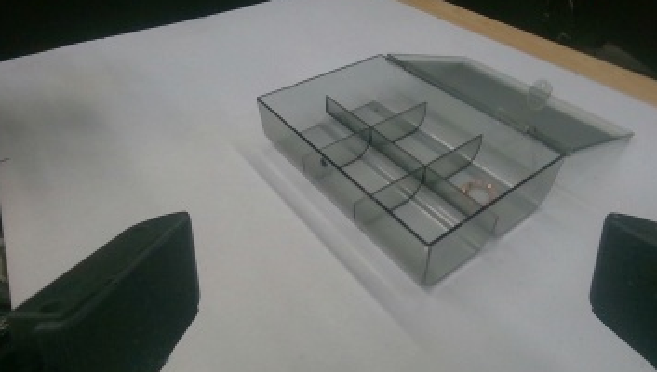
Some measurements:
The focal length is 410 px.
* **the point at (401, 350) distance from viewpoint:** 8.0 inches.
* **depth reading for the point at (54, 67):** 18.1 inches.
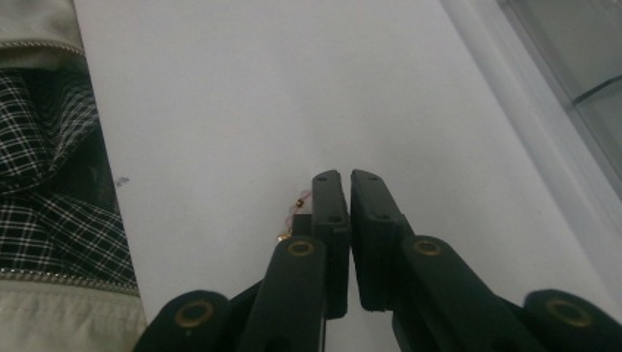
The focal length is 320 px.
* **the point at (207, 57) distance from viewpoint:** 5.7 inches.
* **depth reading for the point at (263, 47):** 5.7 inches.
